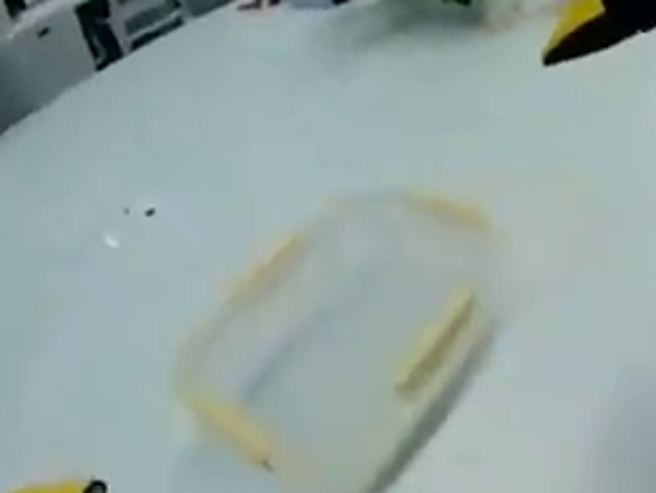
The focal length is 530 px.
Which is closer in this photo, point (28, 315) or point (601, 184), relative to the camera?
point (601, 184)

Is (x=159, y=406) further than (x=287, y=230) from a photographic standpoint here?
No

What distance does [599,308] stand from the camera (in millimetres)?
308

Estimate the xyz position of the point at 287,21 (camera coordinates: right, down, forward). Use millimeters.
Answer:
(-85, -409, 921)

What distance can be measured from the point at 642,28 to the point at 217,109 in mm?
547

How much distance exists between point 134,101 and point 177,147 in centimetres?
23.2

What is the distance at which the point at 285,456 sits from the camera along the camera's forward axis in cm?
28.9

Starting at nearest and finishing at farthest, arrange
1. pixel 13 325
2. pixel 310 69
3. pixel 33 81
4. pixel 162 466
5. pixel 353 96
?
pixel 162 466, pixel 13 325, pixel 353 96, pixel 310 69, pixel 33 81

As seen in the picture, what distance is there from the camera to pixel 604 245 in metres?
0.347

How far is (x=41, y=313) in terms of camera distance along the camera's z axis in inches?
17.33

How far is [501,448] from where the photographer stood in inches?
10.19

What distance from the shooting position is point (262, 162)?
1.769ft

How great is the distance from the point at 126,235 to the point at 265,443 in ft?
1.124

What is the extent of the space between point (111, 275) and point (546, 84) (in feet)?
1.617

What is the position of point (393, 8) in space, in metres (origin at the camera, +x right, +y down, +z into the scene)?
(0.103, -0.412, 0.859)

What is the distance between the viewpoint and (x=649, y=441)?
0.768 feet

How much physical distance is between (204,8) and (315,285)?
108.19 inches

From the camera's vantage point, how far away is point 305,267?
0.404 metres

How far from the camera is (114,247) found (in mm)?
487

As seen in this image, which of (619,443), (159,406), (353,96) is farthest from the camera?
(353,96)

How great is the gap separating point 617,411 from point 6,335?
0.493 metres

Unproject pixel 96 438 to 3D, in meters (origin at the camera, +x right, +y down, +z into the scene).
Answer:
(-0.162, 0.129, 0.325)
